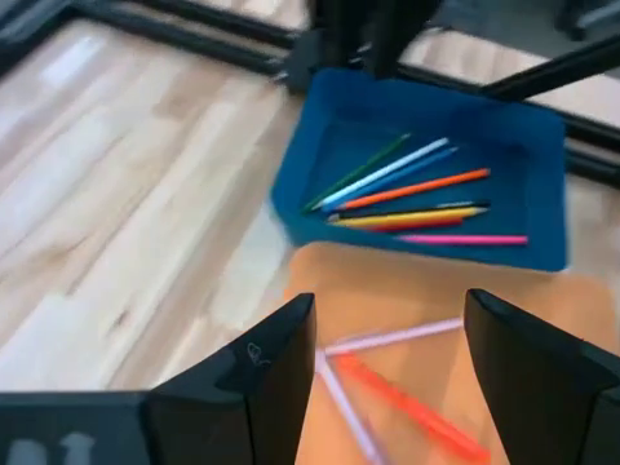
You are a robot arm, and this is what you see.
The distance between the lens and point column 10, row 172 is 45.9 cm.
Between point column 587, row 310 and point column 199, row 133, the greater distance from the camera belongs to point column 199, row 133.
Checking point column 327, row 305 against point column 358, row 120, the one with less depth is point column 327, row 305.
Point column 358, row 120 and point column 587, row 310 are 30.5 cm apart.
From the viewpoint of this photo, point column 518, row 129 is 42.2 cm away.
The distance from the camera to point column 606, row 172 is 43.1 cm.
